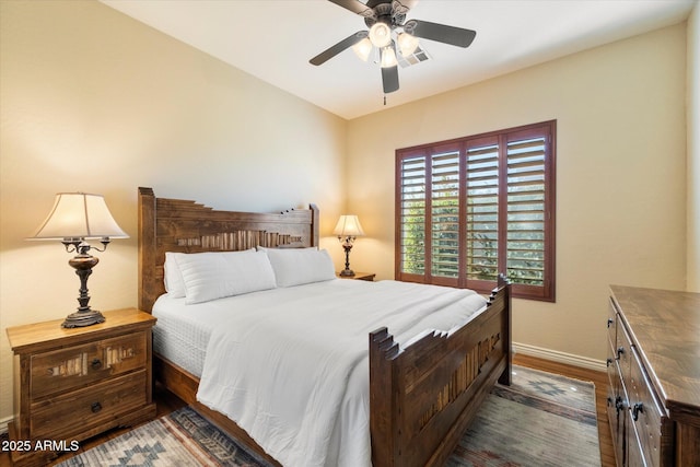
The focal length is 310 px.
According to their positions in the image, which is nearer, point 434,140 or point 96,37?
point 96,37

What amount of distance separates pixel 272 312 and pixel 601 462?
199 cm

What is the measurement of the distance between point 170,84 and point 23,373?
2295 millimetres

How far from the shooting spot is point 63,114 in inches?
84.4

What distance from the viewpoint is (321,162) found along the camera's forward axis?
4191 millimetres

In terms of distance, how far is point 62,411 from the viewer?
68.0 inches

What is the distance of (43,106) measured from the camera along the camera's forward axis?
206 cm

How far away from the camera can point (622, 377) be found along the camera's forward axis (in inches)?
55.2

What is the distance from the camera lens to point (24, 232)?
6.52 ft

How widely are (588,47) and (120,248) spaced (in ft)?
14.2

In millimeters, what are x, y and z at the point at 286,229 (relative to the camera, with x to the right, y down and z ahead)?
(-728, -50, 3525)

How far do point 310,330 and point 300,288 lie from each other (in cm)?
125

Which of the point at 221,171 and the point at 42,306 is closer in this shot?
the point at 42,306

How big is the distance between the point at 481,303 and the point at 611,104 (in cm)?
213

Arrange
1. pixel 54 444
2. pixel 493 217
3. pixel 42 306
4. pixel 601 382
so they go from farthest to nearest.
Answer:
pixel 493 217 > pixel 601 382 > pixel 42 306 > pixel 54 444

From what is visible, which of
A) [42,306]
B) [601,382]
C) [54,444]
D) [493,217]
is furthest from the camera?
[493,217]

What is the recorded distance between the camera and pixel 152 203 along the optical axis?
2459 mm

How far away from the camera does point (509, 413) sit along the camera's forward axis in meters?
2.11

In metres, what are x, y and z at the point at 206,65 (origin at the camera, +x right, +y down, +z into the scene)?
(-1.36, -1.59, 2.93)

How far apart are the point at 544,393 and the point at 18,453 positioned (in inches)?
130

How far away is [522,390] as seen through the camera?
2.42m

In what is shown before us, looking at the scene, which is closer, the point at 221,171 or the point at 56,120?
the point at 56,120

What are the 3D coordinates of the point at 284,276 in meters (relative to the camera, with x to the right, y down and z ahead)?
(-0.60, 0.40, 2.87)
